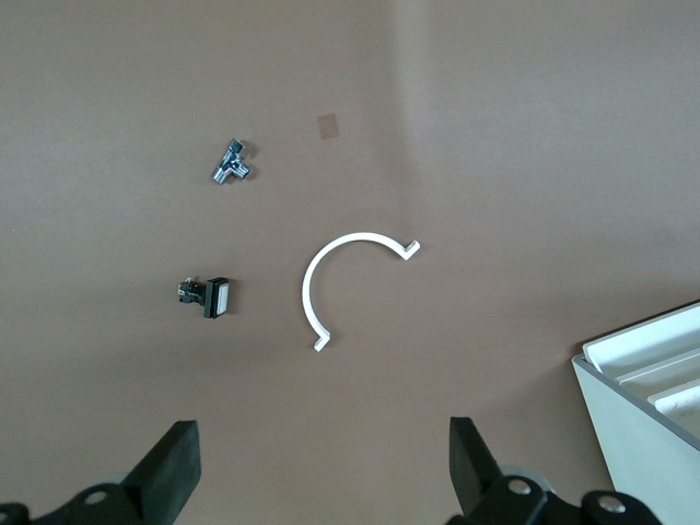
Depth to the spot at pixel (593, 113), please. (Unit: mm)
550 millimeters.
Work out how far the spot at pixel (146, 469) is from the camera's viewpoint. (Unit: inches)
4.6 inches.
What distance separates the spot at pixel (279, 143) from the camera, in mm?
551 millimeters.
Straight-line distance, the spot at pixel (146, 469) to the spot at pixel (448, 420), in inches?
22.2 inches.
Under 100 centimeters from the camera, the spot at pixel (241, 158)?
Yes.
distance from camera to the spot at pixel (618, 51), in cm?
53.8 centimeters.
